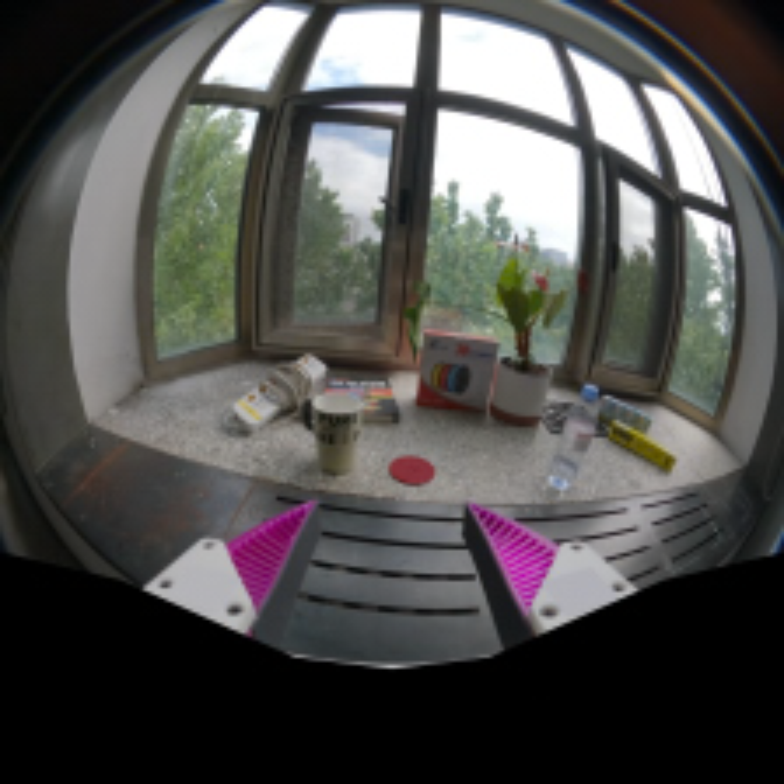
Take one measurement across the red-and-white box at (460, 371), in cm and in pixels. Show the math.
Physical size: about 20.7 cm
Edges: (420, 366), (492, 376)
Apparent size = sqrt((492 - 420)^2 + (376 - 366)^2) = 73 px
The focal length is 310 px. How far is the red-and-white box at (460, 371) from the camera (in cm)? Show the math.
Depth = focal length * physical size / apparent size = 310 * 20.7 / 73 = 87.9 cm
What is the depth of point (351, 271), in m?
1.07
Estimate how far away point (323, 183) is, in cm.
93.4
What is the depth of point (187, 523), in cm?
36.9
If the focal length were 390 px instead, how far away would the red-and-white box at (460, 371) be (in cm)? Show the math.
Depth = focal length * physical size / apparent size = 390 * 20.7 / 73 = 110.6 cm
